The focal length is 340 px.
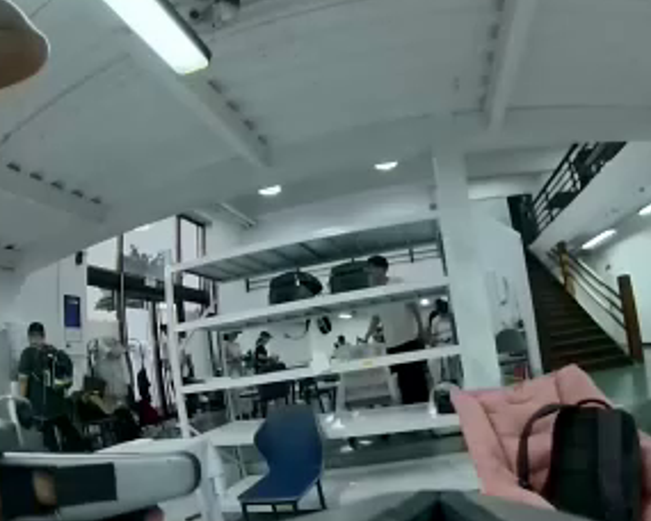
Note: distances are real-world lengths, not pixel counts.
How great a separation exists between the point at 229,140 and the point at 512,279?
380.3cm

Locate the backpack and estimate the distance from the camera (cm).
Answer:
(597, 460), 68.4 cm

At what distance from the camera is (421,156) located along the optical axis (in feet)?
9.311

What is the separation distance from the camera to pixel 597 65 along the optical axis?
1.903 m

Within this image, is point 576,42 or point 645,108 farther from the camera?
point 645,108

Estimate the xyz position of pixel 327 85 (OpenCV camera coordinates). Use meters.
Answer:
(-0.033, -1.232, 2.444)

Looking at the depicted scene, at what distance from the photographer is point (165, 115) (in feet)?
8.418

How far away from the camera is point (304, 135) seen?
3010mm

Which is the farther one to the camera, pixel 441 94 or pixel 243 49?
pixel 441 94

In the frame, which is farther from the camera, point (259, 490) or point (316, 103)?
point (316, 103)

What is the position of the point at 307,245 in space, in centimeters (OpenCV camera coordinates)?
(-12.5, -10.0, 242.0)

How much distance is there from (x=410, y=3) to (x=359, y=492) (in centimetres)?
293.1

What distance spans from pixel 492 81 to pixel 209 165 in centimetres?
248.2

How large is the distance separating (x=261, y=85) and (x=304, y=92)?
0.304 metres

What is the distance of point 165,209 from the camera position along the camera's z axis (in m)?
3.517

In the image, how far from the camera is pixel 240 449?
2.725 m

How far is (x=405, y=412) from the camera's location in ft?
6.980

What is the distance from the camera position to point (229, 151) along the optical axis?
314.1cm
